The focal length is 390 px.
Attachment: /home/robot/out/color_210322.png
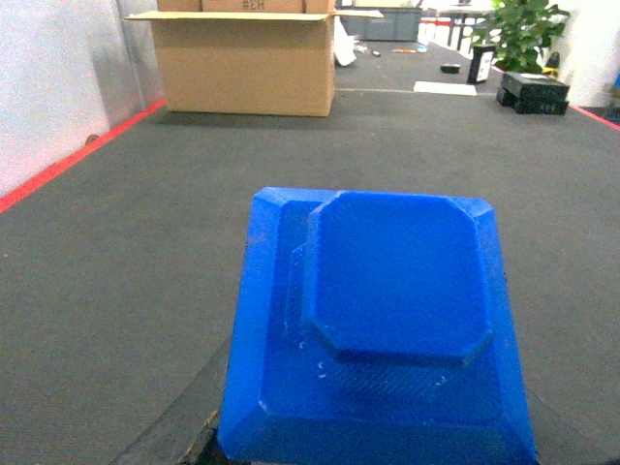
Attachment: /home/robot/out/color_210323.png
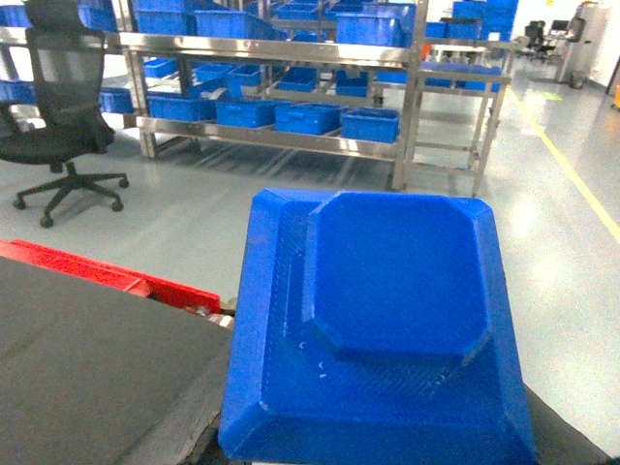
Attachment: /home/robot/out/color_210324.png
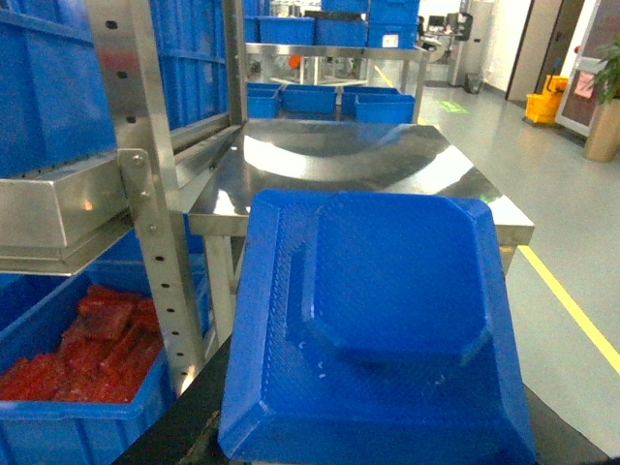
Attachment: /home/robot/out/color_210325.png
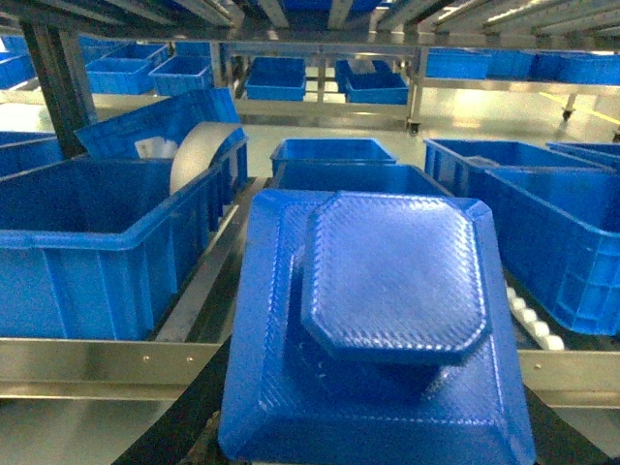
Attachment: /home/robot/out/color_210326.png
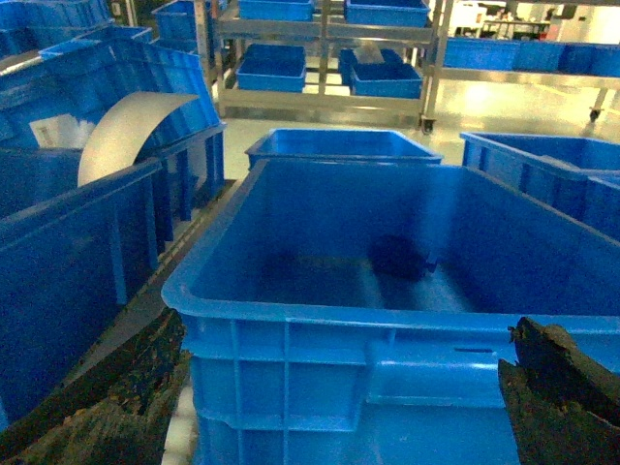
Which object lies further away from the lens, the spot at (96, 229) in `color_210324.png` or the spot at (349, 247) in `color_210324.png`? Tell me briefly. Farther: the spot at (96, 229) in `color_210324.png`
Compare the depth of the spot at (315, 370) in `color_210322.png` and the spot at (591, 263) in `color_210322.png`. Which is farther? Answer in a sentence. That would be the spot at (591, 263) in `color_210322.png`.
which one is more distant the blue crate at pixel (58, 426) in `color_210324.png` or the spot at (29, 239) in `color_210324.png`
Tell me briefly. The blue crate at pixel (58, 426) in `color_210324.png`, by depth.
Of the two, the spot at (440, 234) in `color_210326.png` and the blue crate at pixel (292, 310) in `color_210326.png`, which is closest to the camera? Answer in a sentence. The blue crate at pixel (292, 310) in `color_210326.png` is the nearer one.
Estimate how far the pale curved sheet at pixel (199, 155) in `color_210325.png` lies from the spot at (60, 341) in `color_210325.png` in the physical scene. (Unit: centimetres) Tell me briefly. Roughly 48.7 centimeters.
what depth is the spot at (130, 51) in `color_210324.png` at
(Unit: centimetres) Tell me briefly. Depth: 41.8 centimeters.
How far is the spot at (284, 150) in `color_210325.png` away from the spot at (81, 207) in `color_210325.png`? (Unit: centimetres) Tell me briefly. approx 59.1 centimeters
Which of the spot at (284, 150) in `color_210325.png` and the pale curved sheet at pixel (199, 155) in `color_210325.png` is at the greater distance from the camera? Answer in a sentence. I'd go with the spot at (284, 150) in `color_210325.png`.
